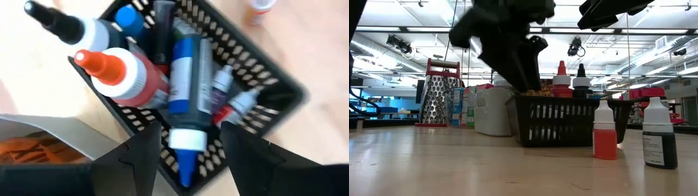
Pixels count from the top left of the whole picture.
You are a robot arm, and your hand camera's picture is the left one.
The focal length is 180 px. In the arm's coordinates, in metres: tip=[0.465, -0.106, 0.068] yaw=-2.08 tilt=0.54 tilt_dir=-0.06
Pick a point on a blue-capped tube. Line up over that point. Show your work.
Blue-capped tube: pixel (185, 103)
Going straight down, the gripper lands at: (195, 129)
Gap right in the image ≈ -0.008 m
Gap up in the image ≈ 0.018 m
Image right, in the arm's axes = (cos(yaw), sin(yaw)) = (cos(-2.08), sin(-2.08)) = (-0.487, -0.873)
Image up, in the arm's axes = (-sin(yaw), cos(yaw)) = (0.873, -0.487)
Move = gap right · image right + gap up · image up = -0.008 · (-0.487, -0.873) + 0.018 · (0.873, -0.487) = (0.020, -0.002) m
Goal = tip + move = (0.465, -0.106) + (0.020, -0.002) = (0.485, -0.108) m
Distance to move = √(0.020² + (-0.002)²) = 0.02010 m
Lined up before the move (within 0.02 m)? 0.02010 ≥ 0.02, so no
